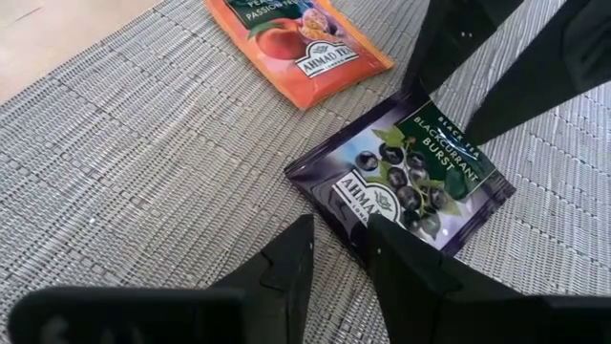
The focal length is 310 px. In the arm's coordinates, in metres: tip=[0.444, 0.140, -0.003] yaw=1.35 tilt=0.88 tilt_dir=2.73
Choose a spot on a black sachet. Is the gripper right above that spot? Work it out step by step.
Black sachet: pixel (406, 177)
Where the gripper would land: (325, 241)
Offset right in the image ≈ 0.033 m
Offset up in the image ≈ 0.026 m
Image right, in the arm's axes = (cos(yaw), sin(yaw)) = (cos(1.35), sin(1.35)) = (0.219, 0.976)
Image up, in the arm's axes = (-sin(yaw), cos(yaw)) = (-0.976, 0.219)
Move = offset right × image right + offset up × image up = 0.033 × (0.219, 0.976) + 0.026 × (-0.976, 0.219) = (-0.018, 0.038) m
Target = tip + move = (0.444, 0.140) + (-0.018, 0.038) = (0.426, 0.178) m
Distance to move = √((-0.018)² + 0.038²) = 0.042 m
Lined up (within 0.02 m)? 0.042 ≥ 0.02, so no
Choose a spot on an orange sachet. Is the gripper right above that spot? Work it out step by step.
Orange sachet: pixel (298, 38)
Where the gripper would land: (325, 241)
Offset right in the image ≈ -0.015 m
Offset up in the image ≈ 0.100 m
Image right, in the arm's axes = (cos(yaw), sin(yaw)) = (cos(1.35), sin(1.35)) = (0.219, 0.976)
Image up, in the arm's axes = (-sin(yaw), cos(yaw)) = (-0.976, 0.219)
Move = offset right × image right + offset up × image up = -0.015 × (0.219, 0.976) + 0.100 × (-0.976, 0.219) = (-0.101, 0.007) m
Target = tip + move = (0.444, 0.140) + (-0.101, 0.007) = (0.343, 0.147) m
Distance to move = √((-0.101)² + 0.007²) = 0.101 m
Lined up (within 0.02 m)? 0.101 ≥ 0.02, so no
